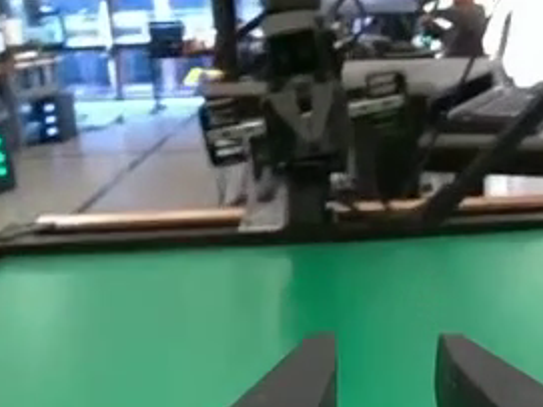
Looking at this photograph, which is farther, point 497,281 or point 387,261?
point 387,261

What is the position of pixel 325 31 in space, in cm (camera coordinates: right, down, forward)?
(4.7, -14.3, 55.6)

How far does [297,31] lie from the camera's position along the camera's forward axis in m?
0.55

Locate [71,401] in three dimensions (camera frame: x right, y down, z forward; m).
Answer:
(-0.144, 0.143, 0.469)

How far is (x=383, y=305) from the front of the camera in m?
0.59

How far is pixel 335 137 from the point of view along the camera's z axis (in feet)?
1.81

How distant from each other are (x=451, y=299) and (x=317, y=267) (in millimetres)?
162

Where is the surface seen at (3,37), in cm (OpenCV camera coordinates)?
(-217.9, -134.4, 560.3)

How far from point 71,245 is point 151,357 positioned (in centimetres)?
31.8

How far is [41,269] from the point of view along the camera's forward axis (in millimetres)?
755

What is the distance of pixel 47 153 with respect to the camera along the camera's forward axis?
5988 millimetres

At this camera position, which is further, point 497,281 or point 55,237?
point 55,237

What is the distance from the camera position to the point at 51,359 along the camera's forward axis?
1.755ft

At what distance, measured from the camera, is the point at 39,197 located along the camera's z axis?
186.11 inches

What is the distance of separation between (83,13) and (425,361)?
5.78 metres

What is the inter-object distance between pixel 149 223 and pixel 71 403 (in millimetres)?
411

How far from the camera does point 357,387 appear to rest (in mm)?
454

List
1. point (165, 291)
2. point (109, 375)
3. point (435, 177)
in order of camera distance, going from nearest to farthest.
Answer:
point (109, 375) → point (165, 291) → point (435, 177)

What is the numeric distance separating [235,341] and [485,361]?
464mm

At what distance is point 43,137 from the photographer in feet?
19.62

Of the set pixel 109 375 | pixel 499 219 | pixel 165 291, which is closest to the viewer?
pixel 109 375

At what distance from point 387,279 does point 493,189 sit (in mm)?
365

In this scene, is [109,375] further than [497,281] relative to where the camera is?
No
